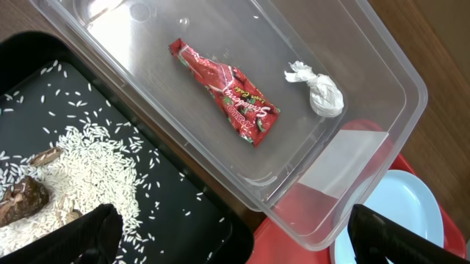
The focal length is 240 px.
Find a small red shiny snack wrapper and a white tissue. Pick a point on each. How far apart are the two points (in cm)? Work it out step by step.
Small red shiny snack wrapper: pixel (252, 113), depth ≈ 26.0 cm
White tissue: pixel (327, 103), depth ≈ 26.9 cm
Offset in the image plane ≈ 8.6 cm
Depth offset = 26.9 − 26.0 = 0.9 cm
Total distance = √(offset in the image plane² + depth offset²) = √(8.6² + 0.9²) = 8.6 cm
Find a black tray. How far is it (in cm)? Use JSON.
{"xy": [192, 235], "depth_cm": 24.8}
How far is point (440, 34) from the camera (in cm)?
37.2
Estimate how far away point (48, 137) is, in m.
0.212
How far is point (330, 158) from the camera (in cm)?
25.0
